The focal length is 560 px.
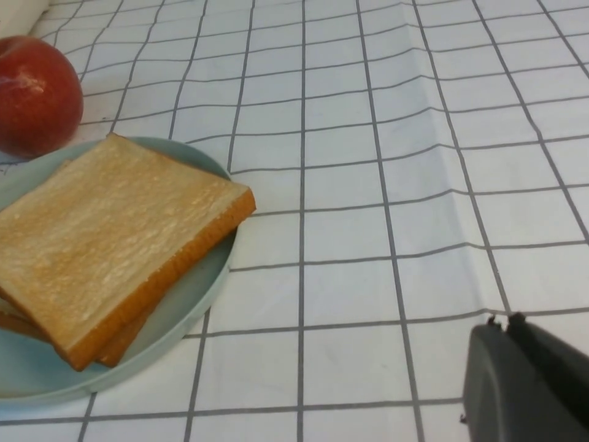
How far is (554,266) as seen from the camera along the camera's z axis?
266 millimetres

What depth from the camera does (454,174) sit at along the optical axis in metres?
0.32

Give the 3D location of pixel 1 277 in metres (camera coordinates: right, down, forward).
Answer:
(-0.137, 0.027, 0.259)

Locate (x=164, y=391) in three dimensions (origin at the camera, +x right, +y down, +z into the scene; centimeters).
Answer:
(-5.9, 7.7, 24.8)

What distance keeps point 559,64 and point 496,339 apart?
0.34 m

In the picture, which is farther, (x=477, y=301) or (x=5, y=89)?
(x=5, y=89)

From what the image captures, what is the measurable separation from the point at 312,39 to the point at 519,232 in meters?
0.25

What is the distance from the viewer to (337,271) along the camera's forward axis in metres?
0.28

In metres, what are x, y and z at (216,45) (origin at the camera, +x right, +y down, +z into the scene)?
(-0.066, -0.150, 0.479)

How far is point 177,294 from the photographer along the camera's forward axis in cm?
28.1

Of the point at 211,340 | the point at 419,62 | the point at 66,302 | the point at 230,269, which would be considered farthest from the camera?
the point at 419,62

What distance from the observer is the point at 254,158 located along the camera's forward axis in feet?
1.18

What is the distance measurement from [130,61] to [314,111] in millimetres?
189

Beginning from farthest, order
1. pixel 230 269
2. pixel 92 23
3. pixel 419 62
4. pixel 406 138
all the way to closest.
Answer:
pixel 92 23 > pixel 419 62 > pixel 406 138 > pixel 230 269

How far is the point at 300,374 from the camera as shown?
244mm

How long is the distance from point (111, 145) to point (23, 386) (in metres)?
0.14

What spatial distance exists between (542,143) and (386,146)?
8.9 centimetres

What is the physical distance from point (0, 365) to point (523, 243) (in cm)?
26.2

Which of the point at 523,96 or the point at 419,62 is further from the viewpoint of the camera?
the point at 419,62

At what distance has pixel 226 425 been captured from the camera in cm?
23.3

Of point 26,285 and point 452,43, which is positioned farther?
point 452,43

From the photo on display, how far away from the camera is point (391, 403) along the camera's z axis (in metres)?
0.23

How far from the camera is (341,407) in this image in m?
0.23
